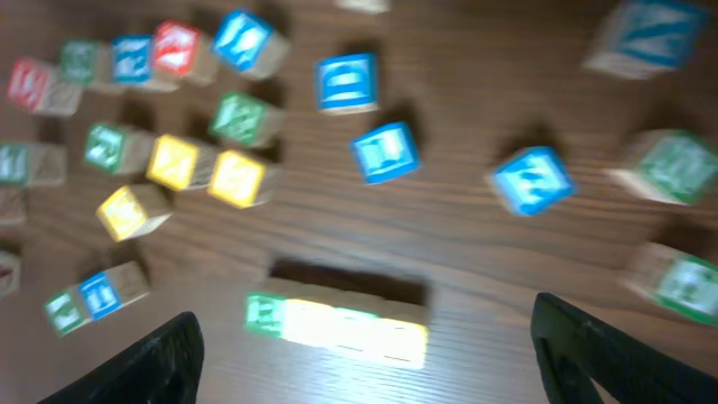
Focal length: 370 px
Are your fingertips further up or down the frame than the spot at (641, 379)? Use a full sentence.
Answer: The fingertips are further up in the frame.
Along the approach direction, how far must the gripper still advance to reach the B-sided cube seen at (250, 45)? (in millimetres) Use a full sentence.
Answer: Measured along the approach axis, the fingertips are short of the B-sided cube seen at (250, 45) by 178mm.
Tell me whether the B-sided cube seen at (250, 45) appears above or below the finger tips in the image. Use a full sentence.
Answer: The B-sided cube seen at (250, 45) appears above the finger tips in the image.
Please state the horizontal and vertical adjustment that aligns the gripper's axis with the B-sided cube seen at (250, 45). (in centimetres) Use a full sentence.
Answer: To line the gripper up with the B-sided cube seen at (250, 45) in its own frame, it should move 6.8cm to the left and 6.5cm up.
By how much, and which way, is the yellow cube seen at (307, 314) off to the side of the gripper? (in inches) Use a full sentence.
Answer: Lining my fingers up with the yellow cube seen at (307, 314) takes a sideways move of 1.3in to the left.
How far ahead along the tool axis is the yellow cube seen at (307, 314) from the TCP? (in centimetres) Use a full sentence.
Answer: The fingertips would come level with the yellow cube seen at (307, 314) after a forward move of 11.6cm.
